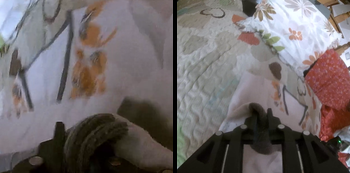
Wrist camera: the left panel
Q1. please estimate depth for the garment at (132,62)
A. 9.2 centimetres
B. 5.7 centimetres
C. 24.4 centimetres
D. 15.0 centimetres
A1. D

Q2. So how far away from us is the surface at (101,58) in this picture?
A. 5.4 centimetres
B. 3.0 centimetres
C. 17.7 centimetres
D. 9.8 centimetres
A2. C

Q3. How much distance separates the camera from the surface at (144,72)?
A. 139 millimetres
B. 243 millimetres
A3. A

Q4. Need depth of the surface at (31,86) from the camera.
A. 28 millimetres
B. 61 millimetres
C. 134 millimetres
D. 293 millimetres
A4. D

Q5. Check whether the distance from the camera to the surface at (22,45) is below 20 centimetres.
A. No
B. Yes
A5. A

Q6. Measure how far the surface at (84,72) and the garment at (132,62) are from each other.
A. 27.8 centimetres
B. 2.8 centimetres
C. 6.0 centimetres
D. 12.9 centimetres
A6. C

